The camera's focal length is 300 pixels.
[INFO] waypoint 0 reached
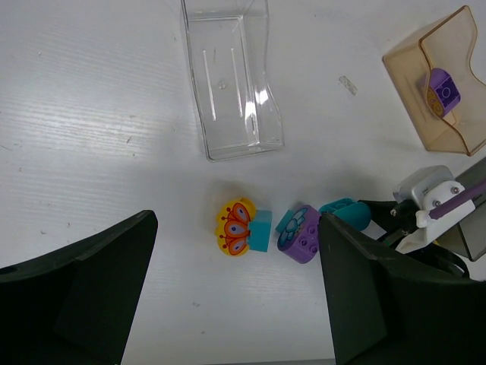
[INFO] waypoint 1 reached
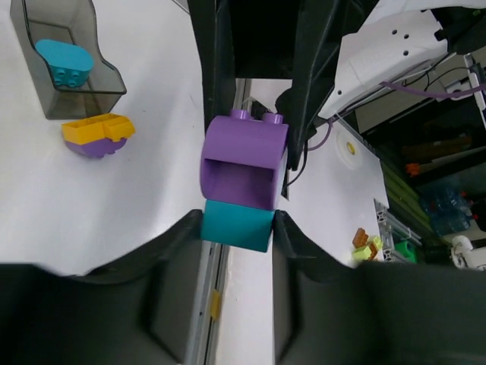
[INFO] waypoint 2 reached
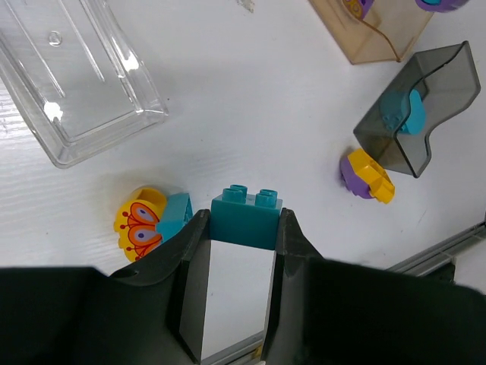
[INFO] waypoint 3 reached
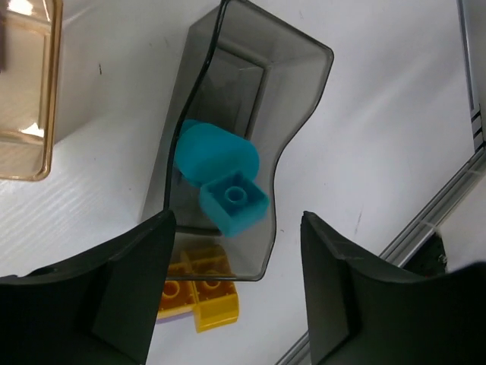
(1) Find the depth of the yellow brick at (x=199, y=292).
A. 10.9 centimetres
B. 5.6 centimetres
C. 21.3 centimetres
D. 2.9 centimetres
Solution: C
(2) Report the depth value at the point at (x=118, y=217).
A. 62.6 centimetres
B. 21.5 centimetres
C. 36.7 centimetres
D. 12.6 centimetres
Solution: B
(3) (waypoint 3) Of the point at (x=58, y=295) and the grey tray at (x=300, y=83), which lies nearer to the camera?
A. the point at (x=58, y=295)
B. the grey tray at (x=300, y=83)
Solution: A
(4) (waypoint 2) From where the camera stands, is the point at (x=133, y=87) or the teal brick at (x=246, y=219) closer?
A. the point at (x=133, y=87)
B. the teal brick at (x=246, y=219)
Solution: B
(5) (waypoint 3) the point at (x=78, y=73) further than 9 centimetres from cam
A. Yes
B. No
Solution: A
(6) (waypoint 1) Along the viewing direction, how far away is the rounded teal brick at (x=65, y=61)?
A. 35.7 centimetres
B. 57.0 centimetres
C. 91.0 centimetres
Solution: A
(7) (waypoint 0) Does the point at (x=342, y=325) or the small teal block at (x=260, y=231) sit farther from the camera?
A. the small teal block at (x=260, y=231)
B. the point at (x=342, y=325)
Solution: A
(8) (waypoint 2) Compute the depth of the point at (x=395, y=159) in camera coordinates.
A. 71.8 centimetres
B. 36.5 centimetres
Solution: B
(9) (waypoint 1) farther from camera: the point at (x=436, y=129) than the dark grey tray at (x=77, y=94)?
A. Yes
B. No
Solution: A
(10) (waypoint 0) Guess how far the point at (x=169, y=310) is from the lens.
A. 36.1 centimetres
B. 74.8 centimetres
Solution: A
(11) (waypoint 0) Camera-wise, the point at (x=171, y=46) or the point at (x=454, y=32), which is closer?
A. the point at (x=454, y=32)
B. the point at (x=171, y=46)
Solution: B
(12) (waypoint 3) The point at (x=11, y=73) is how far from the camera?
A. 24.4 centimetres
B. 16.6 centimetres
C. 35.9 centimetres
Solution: B
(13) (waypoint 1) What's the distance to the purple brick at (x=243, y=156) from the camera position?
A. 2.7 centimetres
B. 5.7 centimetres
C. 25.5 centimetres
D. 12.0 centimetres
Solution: D
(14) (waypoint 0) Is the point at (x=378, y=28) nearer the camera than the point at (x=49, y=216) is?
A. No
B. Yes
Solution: A
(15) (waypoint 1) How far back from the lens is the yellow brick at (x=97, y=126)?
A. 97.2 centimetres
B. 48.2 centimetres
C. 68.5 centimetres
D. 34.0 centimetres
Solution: D
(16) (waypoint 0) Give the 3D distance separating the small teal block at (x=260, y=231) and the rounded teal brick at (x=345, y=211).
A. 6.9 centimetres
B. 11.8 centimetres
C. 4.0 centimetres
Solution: B
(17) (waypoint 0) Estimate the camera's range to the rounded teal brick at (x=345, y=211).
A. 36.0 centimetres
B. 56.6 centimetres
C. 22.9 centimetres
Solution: A
